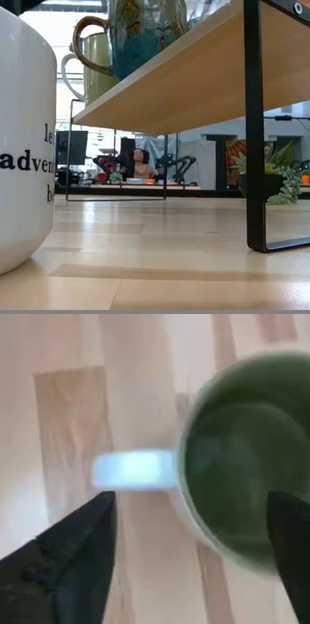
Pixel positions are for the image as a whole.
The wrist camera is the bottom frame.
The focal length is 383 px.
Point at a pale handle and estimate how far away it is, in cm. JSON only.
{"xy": [129, 468], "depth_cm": 23.3}
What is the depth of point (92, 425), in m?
0.24
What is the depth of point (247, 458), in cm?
23.4
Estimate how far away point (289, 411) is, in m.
0.23
